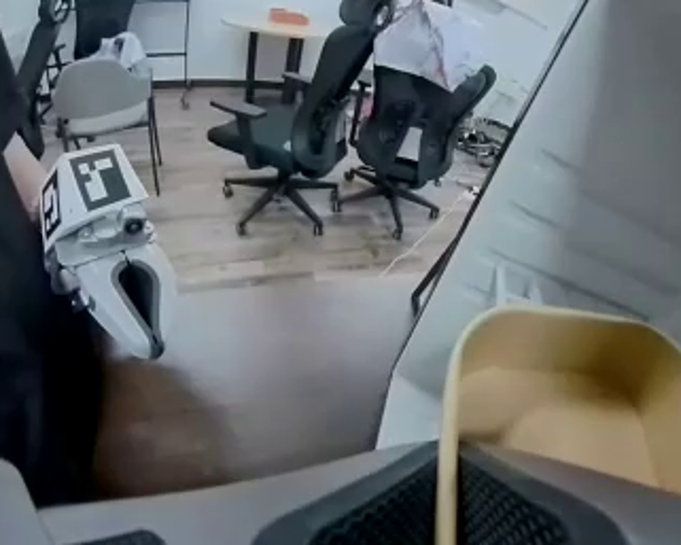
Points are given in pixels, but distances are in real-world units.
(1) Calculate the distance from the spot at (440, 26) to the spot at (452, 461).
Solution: 134.2 centimetres
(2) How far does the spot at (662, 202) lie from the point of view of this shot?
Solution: 13.3 centimetres
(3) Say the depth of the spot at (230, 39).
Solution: 254.2 centimetres
